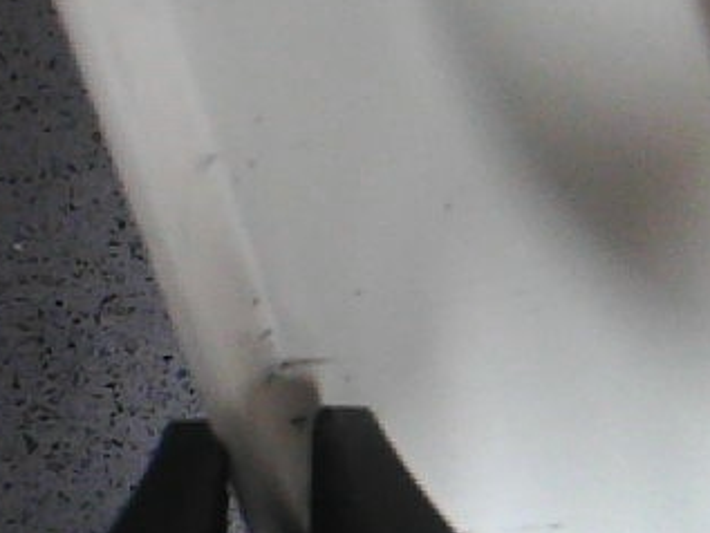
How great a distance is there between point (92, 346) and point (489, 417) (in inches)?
5.11

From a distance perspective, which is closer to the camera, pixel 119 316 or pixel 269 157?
pixel 269 157

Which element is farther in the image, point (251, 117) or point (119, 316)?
point (119, 316)

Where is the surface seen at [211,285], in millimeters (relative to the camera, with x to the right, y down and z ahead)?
(-19, 2, 144)

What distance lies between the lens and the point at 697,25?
141 millimetres

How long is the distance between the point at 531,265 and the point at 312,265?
2.9 cm

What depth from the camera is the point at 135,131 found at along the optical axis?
0.485 feet

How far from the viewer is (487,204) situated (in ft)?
0.473

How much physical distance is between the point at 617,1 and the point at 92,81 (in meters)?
0.090

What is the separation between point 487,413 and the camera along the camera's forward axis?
0.148 metres

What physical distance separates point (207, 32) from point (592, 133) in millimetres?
51

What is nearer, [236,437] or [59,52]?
[236,437]

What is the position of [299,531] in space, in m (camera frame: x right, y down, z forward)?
(-0.006, 0.028, 0.119)

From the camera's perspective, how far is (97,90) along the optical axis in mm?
189

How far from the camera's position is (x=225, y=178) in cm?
14.0

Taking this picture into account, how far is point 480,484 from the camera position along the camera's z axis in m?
0.150

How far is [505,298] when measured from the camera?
0.147 m

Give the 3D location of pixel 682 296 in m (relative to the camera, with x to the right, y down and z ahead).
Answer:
(0.042, 0.004, 0.149)

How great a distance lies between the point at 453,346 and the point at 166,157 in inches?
1.76

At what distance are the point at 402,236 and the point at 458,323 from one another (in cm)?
1.4

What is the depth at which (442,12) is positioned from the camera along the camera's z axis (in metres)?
0.139
